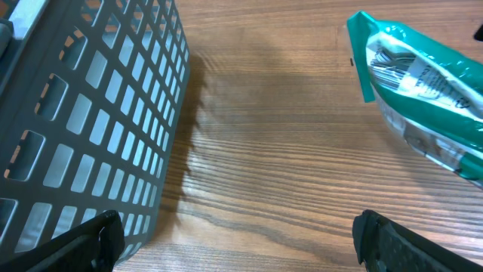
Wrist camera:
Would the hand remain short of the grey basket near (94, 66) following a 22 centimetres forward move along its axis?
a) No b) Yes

a) No

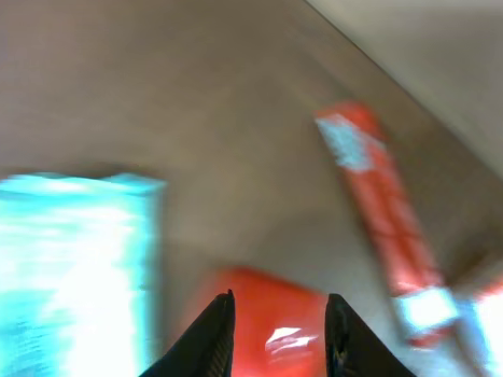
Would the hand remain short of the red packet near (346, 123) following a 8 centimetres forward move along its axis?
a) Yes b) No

a) Yes

